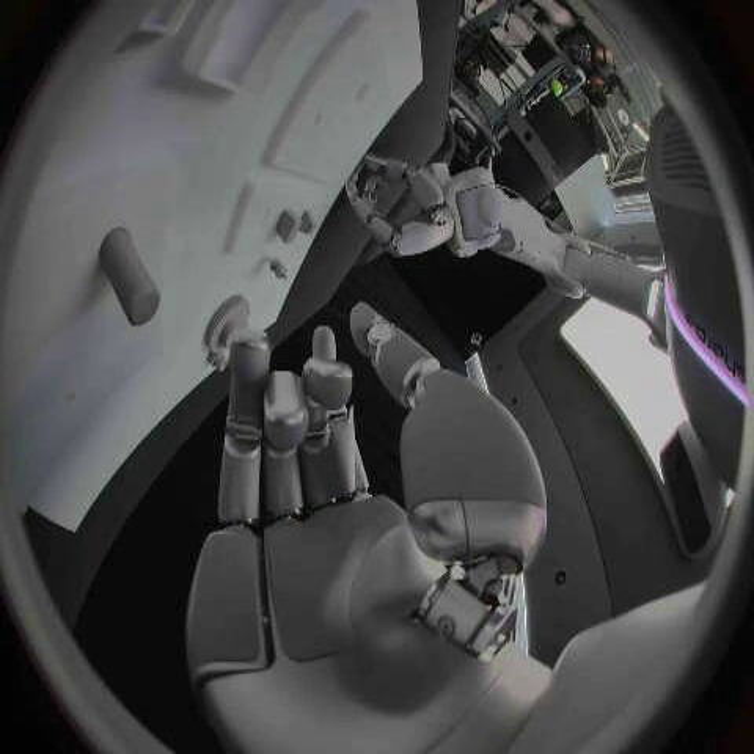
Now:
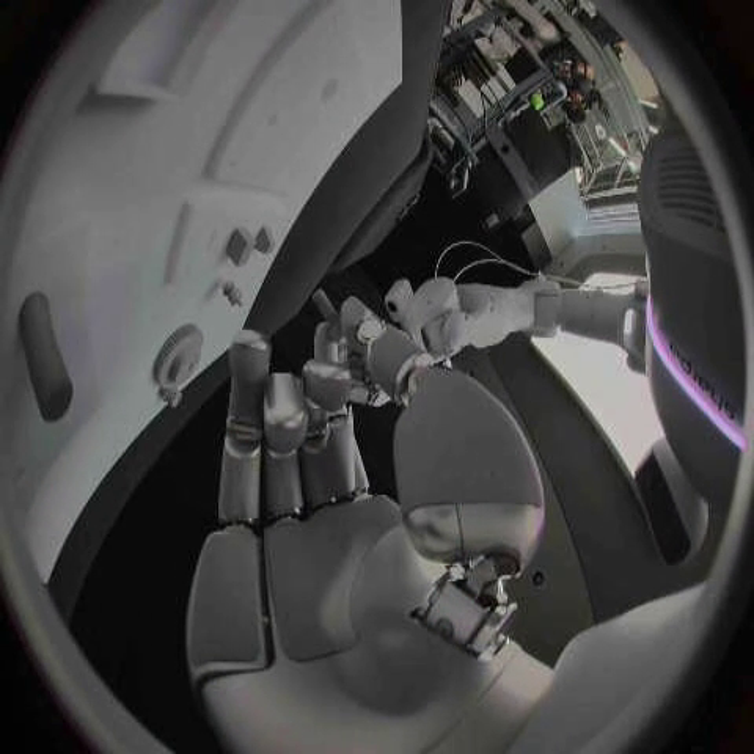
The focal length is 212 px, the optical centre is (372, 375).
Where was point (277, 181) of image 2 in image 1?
[319, 170]
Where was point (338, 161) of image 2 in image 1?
[369, 153]
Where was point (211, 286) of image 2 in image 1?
[260, 260]
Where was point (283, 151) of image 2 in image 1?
[325, 144]
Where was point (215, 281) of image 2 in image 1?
[264, 256]
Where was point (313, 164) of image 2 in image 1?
[348, 156]
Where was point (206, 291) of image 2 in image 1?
[256, 264]
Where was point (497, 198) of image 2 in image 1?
[523, 186]
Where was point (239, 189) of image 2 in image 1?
[289, 175]
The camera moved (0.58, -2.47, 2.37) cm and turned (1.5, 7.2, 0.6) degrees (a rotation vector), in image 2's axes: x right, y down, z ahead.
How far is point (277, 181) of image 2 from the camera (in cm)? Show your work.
In image 1: (319, 170)
Lens distortion: too large to triangulate
Depth by eye ≈ 14.1 cm
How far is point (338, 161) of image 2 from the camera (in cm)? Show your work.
In image 1: (369, 153)
Lens distortion: too large to triangulate
Depth by eye ≈ 20.4 cm
